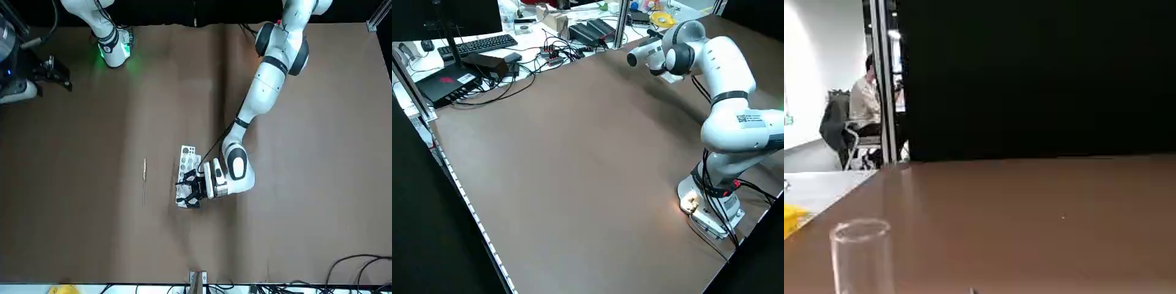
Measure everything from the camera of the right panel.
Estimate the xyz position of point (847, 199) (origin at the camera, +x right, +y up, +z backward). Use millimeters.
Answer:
(-268, -105, -884)

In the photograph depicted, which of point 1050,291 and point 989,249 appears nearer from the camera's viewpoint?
point 1050,291

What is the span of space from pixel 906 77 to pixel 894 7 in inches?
7.46

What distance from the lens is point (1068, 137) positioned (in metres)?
1.252

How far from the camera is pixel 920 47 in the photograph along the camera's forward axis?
1241 millimetres

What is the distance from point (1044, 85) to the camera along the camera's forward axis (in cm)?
123.6

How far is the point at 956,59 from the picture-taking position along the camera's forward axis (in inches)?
48.85

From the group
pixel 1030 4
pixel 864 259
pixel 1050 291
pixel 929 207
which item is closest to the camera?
pixel 864 259

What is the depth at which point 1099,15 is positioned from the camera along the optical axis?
1.201 metres

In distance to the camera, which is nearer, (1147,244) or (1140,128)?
(1147,244)

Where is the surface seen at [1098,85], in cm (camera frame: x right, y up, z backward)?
(30.4, 15.9, -122.6)

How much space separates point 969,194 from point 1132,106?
57.0cm

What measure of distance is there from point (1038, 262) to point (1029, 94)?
75.0cm

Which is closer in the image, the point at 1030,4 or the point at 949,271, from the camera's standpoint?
the point at 949,271

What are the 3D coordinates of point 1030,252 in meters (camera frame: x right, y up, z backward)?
(0.064, -0.135, -0.578)

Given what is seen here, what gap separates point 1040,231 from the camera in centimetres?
65.3

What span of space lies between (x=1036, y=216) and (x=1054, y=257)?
16.7cm

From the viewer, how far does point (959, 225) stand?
2.287ft

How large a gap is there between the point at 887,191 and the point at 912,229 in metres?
0.273

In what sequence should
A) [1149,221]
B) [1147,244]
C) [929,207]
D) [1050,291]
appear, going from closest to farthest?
[1050,291]
[1147,244]
[1149,221]
[929,207]

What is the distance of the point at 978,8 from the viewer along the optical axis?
3.998 feet

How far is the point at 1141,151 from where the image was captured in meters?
1.244

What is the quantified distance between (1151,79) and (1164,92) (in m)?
0.048
